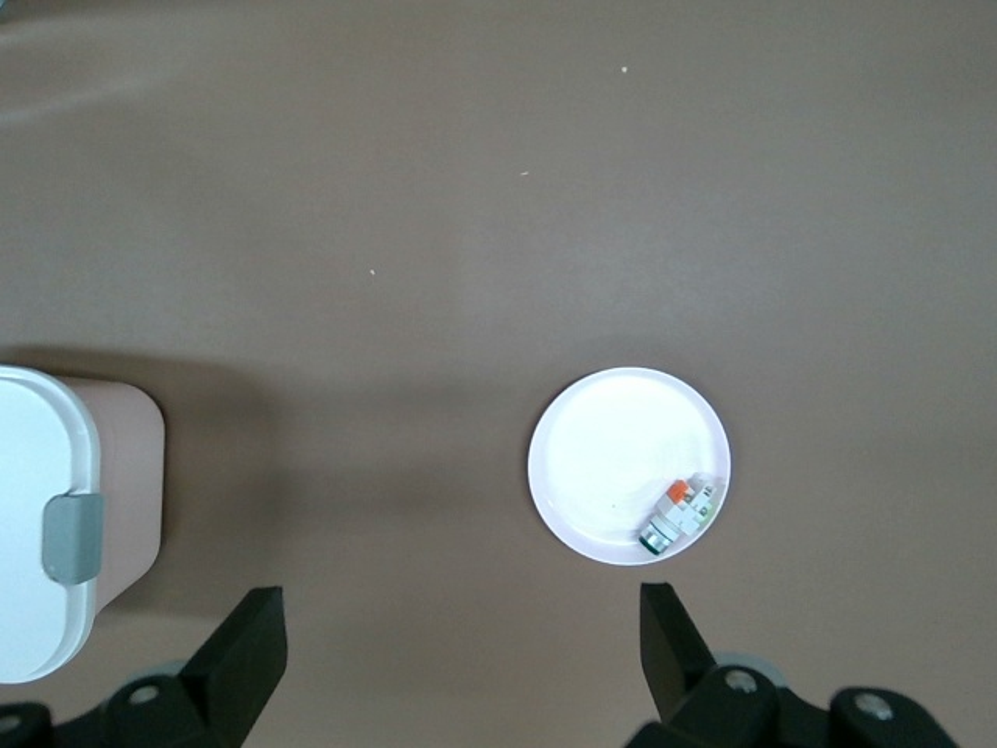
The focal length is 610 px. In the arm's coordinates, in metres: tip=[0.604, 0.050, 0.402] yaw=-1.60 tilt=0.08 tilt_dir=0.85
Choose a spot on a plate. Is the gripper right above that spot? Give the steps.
Plate: pixel (628, 432)
Where the gripper would land: (513, 411)
Gap right in the picture ≈ 0.108 m
Gap up in the picture ≈ -0.020 m
Picture right, in the arm's axes = (cos(yaw), sin(yaw)) = (cos(-1.60), sin(-1.60)) = (-0.029, -1.000)
Picture up, in the arm's axes = (-sin(yaw), cos(yaw)) = (1.000, -0.029)
Move = gap right × picture right + gap up × picture up = 0.108 × (-0.029, -1.000) + (-0.020) × (1.000, -0.029) = (-0.023, -0.107) m
Target = tip + move = (0.604, 0.050) + (-0.023, -0.107) = (0.581, -0.057) m
Length of the move = √((-0.023)² + (-0.107)²) = 0.109 m
Lined up (within 0.02 m)? 0.109 ≥ 0.02, so no
